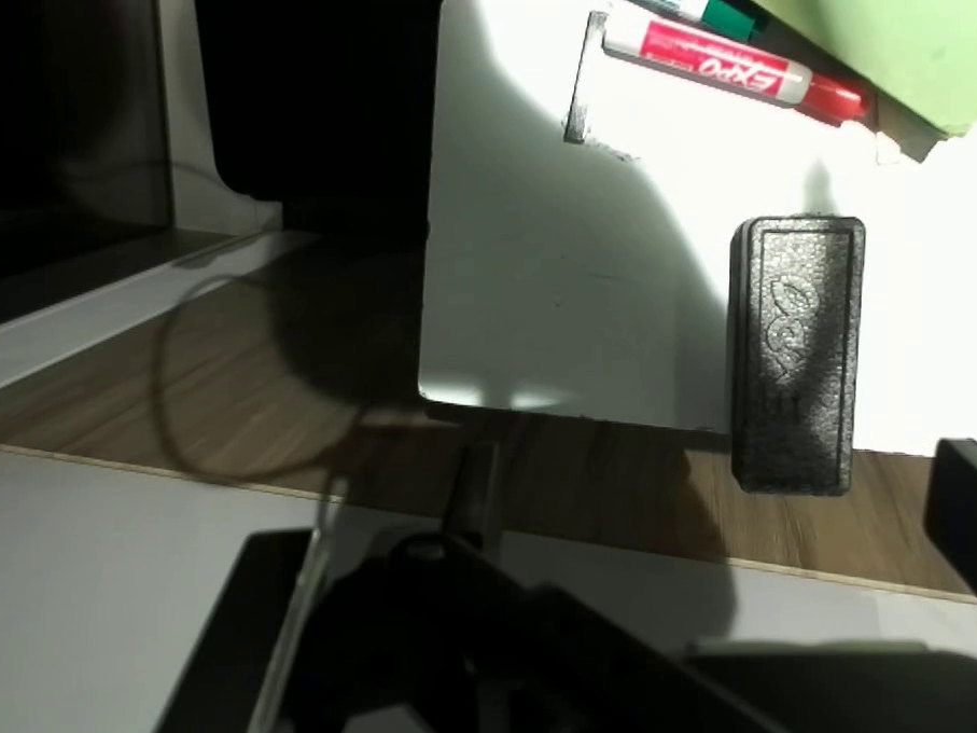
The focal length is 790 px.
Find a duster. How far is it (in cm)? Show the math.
Pixel: (799, 356)
Opposite edges: (785, 493), (799, 216)
Span in the image = sqrt((799 - 785)^2 + (493 - 216)^2) = 277 px
Real span: about 12.6 cm
Distance from the camera = focal length * real span / span in the image = 790 * 12.6 / 277 = 35.9 cm
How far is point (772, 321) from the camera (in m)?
0.361
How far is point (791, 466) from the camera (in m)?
0.364
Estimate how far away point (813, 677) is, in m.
0.090
